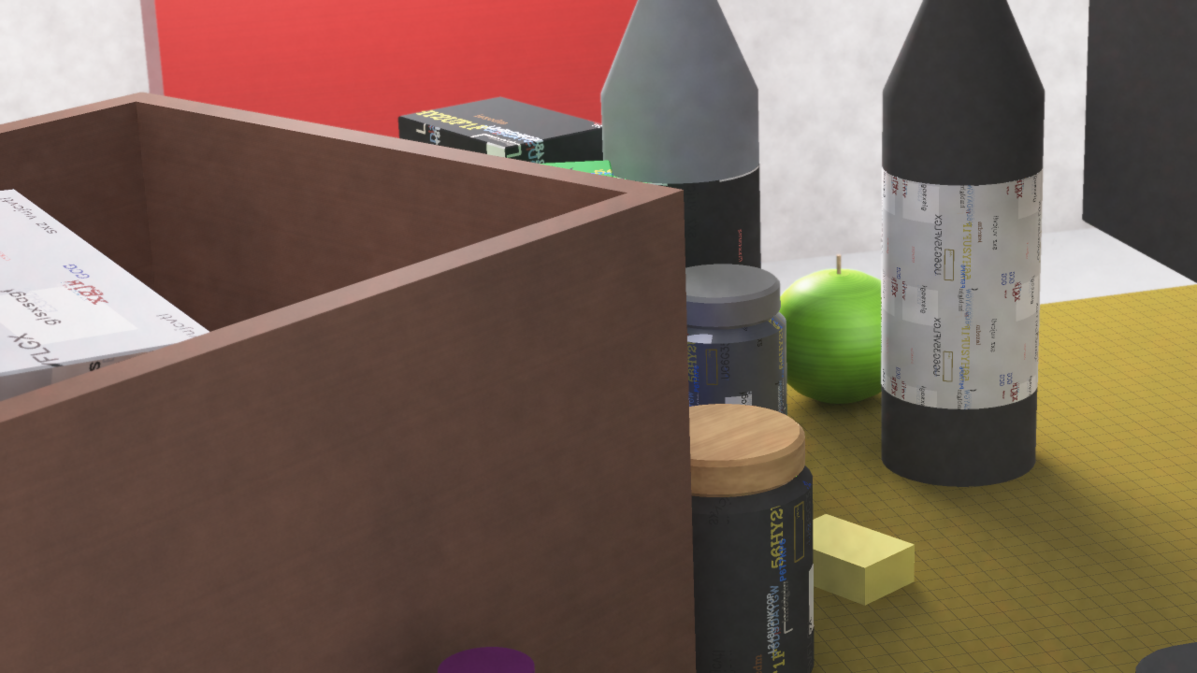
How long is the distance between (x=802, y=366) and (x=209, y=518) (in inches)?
22.77

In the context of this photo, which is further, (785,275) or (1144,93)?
(785,275)

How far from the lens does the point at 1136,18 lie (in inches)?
38.83

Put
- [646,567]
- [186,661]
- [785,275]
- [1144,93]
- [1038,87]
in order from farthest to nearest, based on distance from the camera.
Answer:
[785,275], [1038,87], [1144,93], [646,567], [186,661]

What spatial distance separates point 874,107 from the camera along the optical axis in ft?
11.972

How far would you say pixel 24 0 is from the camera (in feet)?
10.800

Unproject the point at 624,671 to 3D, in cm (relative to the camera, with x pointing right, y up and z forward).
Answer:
(0.9, -12.0, 80.7)

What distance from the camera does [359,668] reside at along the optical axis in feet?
2.307

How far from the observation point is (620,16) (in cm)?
239.2

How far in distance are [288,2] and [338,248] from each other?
144.8 cm

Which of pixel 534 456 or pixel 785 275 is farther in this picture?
pixel 785 275

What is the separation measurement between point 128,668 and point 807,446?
571 mm

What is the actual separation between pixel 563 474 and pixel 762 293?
269 millimetres

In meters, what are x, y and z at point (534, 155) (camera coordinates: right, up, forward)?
(-0.032, 0.089, 1.118)

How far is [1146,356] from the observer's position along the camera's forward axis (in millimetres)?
1261

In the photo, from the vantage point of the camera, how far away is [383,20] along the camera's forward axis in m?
2.323

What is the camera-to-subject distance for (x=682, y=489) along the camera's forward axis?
2.668 ft
